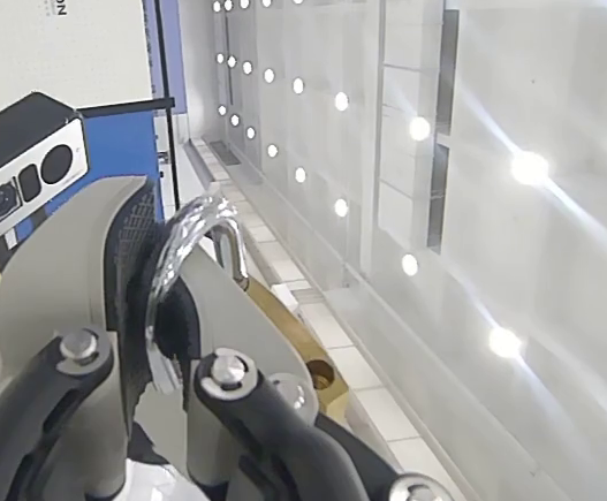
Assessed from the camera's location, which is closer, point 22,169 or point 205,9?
point 22,169

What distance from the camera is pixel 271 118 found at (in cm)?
919.8

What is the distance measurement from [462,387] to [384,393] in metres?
1.20

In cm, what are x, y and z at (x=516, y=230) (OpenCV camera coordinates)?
(209.5, -20.3, 616.7)

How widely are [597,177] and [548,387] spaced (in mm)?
2131

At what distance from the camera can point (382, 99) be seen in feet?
24.51

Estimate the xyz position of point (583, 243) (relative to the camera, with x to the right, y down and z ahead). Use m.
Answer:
(2.467, -0.068, 5.617)

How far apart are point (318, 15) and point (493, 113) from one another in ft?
11.07

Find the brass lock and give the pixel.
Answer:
[283,325]

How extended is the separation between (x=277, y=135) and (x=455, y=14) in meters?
3.59

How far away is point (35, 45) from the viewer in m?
2.68

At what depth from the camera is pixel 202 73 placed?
8790 mm

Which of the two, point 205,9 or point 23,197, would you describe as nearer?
point 23,197

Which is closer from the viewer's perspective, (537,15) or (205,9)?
(537,15)

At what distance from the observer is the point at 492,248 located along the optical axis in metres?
6.45

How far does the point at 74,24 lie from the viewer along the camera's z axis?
2688 mm

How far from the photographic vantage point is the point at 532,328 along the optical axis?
620.9 cm

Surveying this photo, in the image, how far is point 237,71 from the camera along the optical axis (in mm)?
8854
